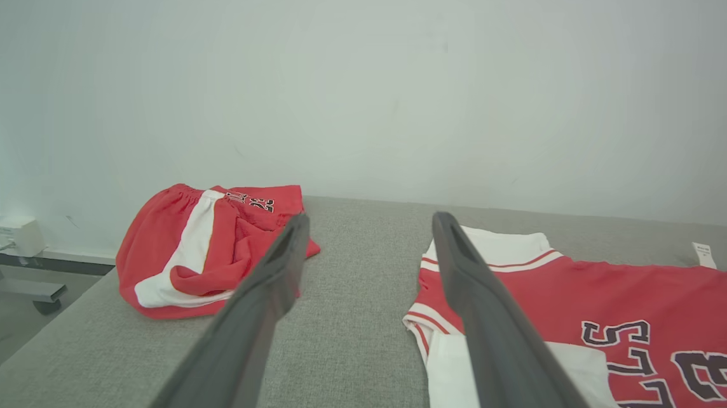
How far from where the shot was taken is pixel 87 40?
23.05 inches

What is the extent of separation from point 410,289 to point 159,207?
0.30 metres

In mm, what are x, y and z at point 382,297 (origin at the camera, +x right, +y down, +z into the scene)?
(19, 90, 292)

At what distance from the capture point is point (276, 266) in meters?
0.08

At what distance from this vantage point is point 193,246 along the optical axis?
32.7 centimetres

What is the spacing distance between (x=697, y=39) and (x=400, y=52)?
550mm

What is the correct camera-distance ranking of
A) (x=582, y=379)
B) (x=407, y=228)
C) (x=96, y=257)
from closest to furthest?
(x=582, y=379) < (x=407, y=228) < (x=96, y=257)

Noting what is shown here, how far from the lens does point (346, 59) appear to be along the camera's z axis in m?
0.58

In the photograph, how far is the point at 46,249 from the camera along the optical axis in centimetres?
76.8

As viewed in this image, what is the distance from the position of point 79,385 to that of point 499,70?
2.290ft

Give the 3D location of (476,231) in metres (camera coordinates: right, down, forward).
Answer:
(0.151, 0.036, 0.407)

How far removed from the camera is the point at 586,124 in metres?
0.60

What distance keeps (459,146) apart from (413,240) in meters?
0.32

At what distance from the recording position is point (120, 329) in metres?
0.26

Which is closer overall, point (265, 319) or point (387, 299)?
point (265, 319)

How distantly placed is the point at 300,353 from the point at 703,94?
0.85 metres

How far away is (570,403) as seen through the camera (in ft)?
0.17

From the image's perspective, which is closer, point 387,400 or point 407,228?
point 387,400

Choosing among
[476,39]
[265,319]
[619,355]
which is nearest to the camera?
[265,319]

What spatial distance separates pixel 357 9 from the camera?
54.6cm

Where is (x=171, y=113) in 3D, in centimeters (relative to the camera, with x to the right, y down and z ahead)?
(-39.2, -18.5, 63.0)

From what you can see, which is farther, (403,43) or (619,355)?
(403,43)

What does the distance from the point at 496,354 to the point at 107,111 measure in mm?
832
